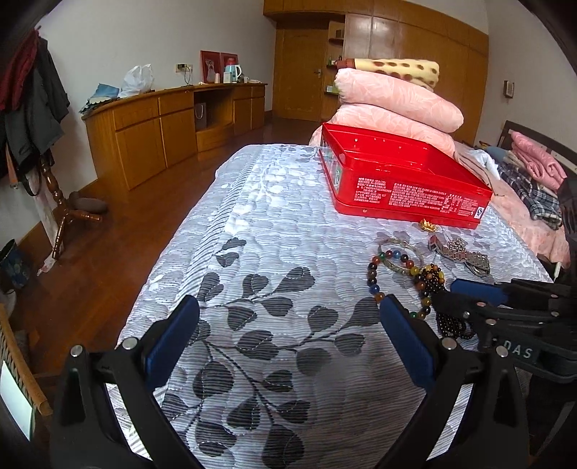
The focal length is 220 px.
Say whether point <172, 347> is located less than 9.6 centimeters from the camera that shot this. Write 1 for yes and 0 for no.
1
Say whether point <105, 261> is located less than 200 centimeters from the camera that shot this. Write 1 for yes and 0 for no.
1
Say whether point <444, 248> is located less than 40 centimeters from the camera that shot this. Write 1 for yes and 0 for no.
1
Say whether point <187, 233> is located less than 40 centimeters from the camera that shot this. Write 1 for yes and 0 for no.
1
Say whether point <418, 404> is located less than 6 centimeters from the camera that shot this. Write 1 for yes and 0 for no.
0
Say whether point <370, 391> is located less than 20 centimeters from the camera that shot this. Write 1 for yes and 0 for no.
1
